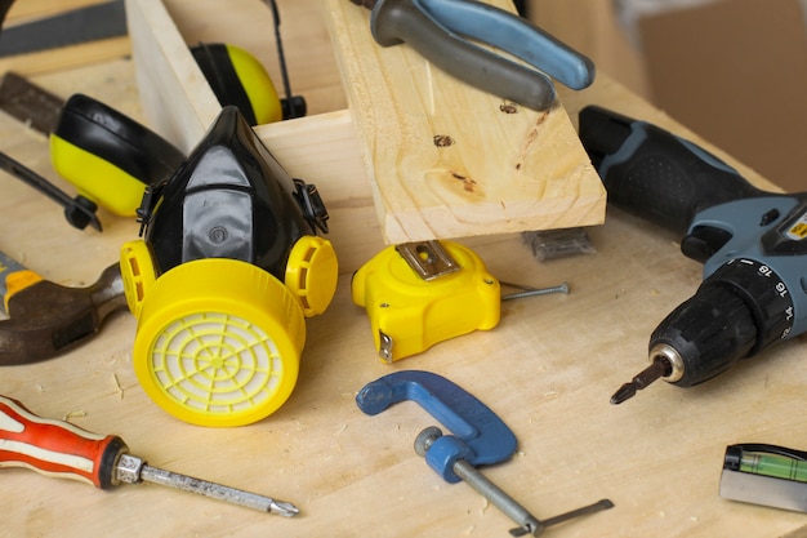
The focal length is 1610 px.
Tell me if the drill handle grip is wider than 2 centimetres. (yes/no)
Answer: yes
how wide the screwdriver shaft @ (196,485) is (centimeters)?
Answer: 0.7 centimetres
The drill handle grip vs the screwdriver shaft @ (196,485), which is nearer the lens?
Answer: the screwdriver shaft
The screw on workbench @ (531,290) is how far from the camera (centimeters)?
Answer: 87.3 centimetres
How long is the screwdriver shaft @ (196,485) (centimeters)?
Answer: 8.9 centimetres
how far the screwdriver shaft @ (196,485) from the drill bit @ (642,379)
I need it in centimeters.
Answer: 21.9 centimetres
